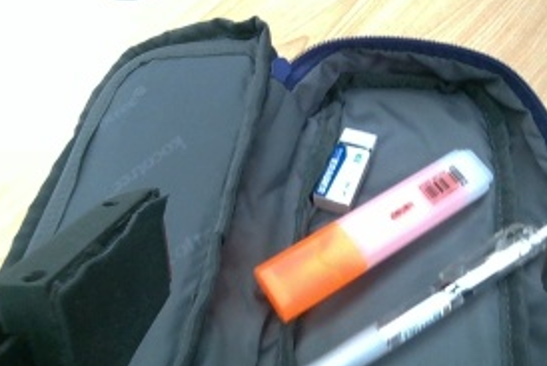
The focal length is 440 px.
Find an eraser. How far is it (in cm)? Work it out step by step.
Position in the image: (346, 169)
Edge pixels: (329, 163), (361, 178)
Size in pixels = sqrt((361 - 329)^2 + (178 - 163)^2) = 35 px
Real size: about 1.7 cm
Distance from the camera = focal length * real size / size in pixels = 440 * 1.7 / 35 = 21.4 cm
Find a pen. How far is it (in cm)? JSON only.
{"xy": [404, 321], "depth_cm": 16.9}
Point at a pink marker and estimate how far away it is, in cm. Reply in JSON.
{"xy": [376, 231], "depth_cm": 18.1}
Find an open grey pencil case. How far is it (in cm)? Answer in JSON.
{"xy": [156, 137], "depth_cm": 19.9}
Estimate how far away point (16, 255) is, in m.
0.186
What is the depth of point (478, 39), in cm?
28.2
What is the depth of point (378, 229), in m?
0.182
